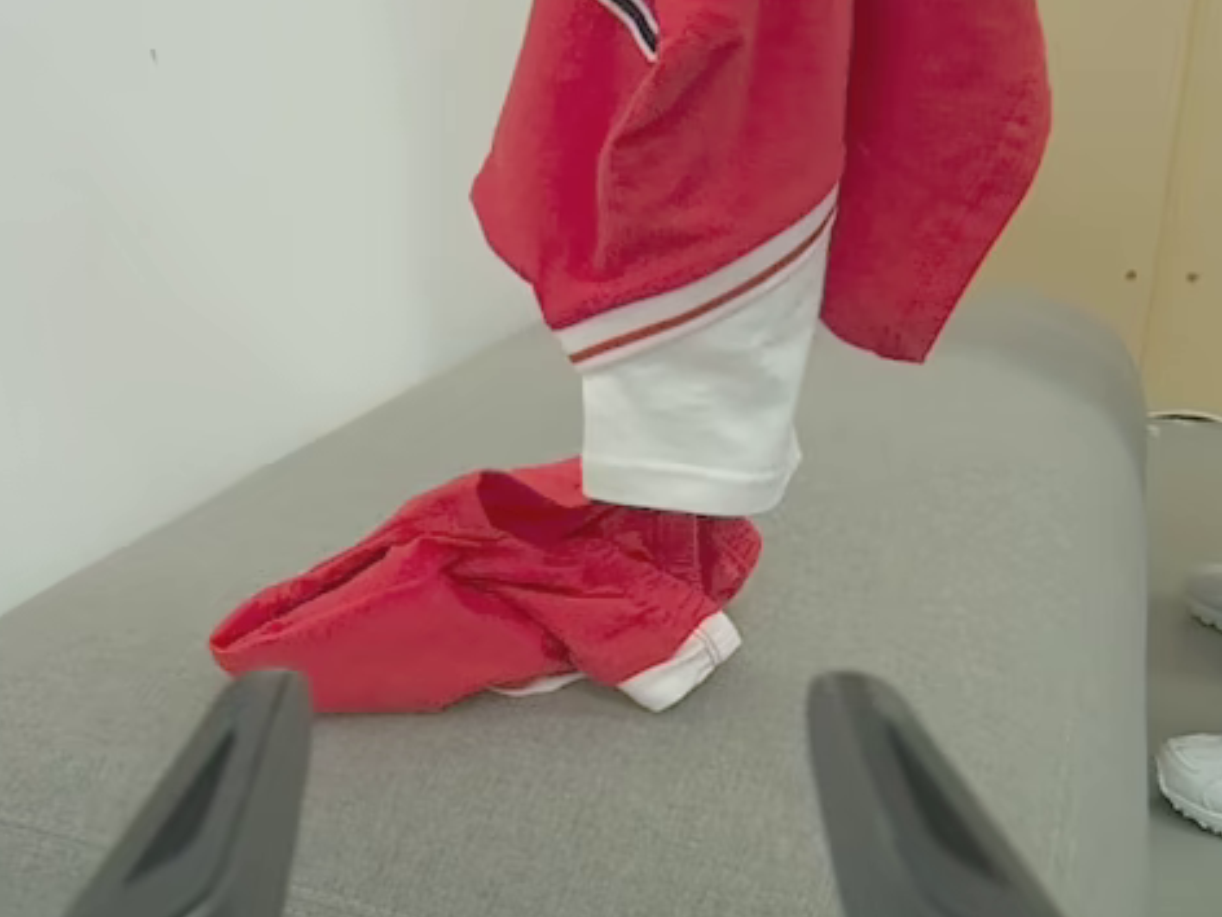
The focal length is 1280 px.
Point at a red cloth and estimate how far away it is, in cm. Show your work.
Position in the image: (519, 584)
Endpoints: (275, 587), (743, 582)
Size in pixels = √((743 - 275)² + (587 - 582)²) = 468 px
Physical size ≈ 17.9 cm
Distance from the camera = focal length × physical size / size in pixels = 1280 × 17.9 / 468 = 49.0 cm
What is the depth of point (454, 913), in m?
0.416
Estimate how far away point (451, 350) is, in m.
1.082
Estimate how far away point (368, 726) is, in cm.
48.1
